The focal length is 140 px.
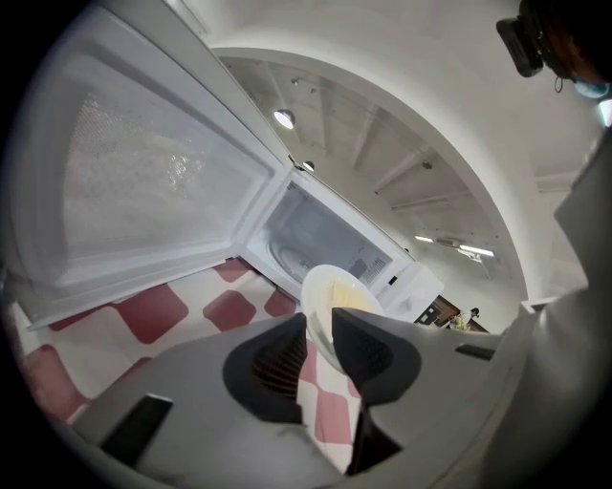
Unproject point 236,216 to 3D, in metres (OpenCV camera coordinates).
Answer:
(-0.133, -0.044, 0.231)

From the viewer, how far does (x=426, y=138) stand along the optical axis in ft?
2.890

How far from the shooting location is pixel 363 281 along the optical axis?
1.078ft

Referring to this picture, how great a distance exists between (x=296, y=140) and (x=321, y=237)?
5619 millimetres

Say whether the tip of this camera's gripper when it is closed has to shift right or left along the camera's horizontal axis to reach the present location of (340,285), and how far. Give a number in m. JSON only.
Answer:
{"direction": "right", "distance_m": 0.025}

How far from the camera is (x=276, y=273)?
0.310 metres

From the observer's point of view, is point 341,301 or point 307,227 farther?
point 307,227

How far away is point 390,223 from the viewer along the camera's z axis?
507.0cm

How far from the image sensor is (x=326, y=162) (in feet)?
15.718

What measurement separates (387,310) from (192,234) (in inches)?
14.69

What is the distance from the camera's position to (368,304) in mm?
164

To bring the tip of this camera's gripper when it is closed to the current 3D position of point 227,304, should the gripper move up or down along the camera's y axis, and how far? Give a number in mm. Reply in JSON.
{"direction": "down", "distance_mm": 47}

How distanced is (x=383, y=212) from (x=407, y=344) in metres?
5.708

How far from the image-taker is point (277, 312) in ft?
0.850

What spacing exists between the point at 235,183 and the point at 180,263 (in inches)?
5.34

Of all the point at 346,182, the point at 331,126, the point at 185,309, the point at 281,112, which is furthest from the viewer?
the point at 346,182

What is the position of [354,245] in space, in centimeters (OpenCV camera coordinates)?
(15.7, 1.7, 53.5)

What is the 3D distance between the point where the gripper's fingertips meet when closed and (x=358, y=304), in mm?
70

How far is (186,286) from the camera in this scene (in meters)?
0.169

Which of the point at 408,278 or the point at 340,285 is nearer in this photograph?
the point at 340,285

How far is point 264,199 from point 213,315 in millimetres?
209

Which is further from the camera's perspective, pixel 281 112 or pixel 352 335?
pixel 281 112

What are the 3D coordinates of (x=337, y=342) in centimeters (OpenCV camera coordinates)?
(1.9, 8.0, 10.0)

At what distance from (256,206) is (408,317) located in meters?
0.395

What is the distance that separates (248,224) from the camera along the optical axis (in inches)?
10.50

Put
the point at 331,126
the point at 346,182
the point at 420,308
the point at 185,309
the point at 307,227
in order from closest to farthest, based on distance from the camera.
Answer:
the point at 185,309 < the point at 420,308 < the point at 307,227 < the point at 331,126 < the point at 346,182

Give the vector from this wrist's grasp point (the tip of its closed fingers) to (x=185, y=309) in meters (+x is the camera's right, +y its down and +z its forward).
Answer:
(-0.175, 0.036, 0.031)
